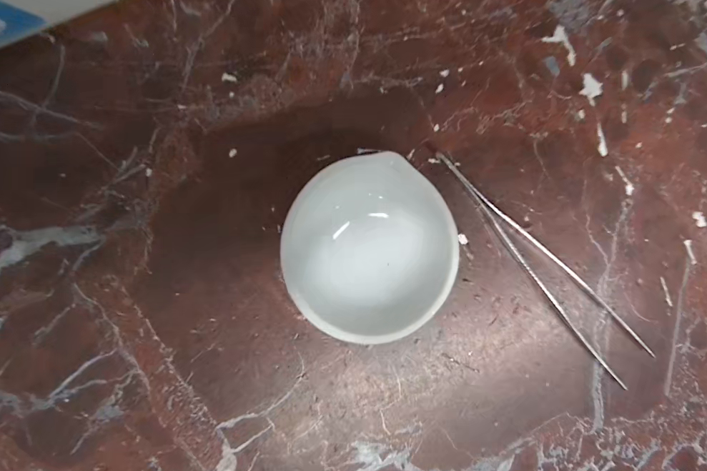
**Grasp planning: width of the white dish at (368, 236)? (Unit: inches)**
2.6 inches

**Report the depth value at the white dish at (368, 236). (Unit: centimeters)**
18.5 centimeters

